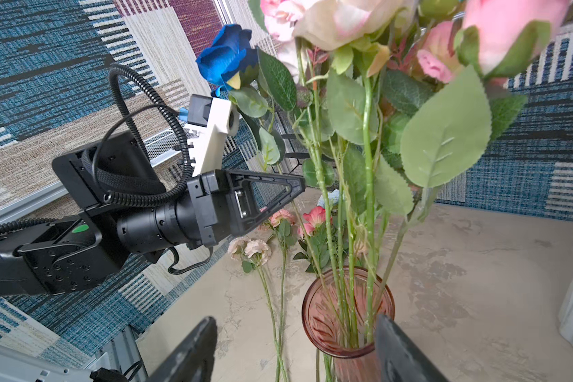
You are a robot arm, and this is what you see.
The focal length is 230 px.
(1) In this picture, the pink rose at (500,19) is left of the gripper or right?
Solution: right
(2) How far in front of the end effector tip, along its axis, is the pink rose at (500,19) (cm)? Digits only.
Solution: 7.8
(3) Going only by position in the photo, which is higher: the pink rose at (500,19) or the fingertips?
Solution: the pink rose at (500,19)
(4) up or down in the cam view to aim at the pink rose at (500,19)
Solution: up
